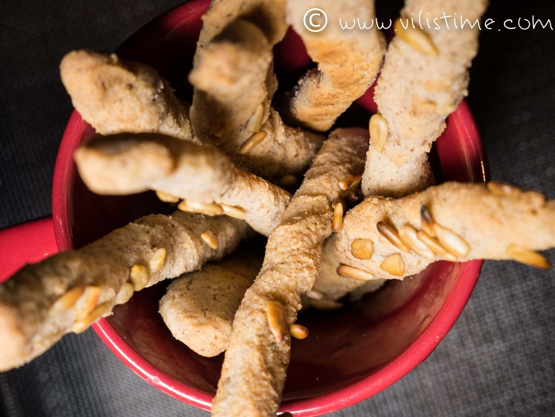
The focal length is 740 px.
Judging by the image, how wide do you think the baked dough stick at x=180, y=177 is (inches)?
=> 0.6 in
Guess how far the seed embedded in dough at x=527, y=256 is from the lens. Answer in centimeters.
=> 18.2 cm
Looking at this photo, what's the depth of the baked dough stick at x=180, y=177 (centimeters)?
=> 17.8 cm
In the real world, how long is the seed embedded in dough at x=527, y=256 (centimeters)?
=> 1.2 cm
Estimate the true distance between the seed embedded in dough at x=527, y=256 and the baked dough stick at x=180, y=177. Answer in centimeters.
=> 8.7 cm
